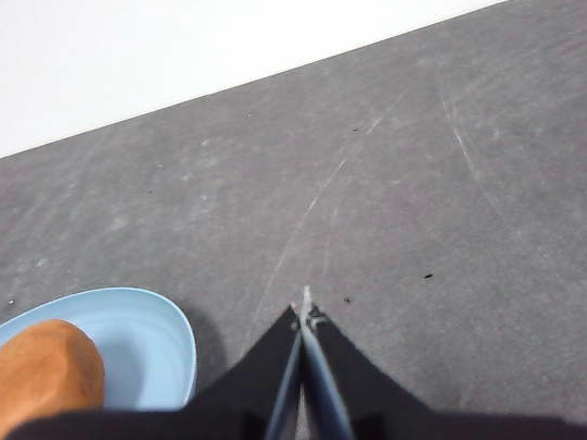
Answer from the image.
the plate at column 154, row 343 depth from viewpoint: 31.8 centimeters
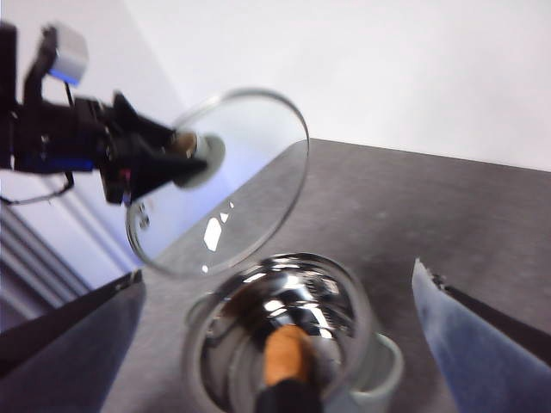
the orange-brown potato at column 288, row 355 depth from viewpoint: 47.9 centimeters
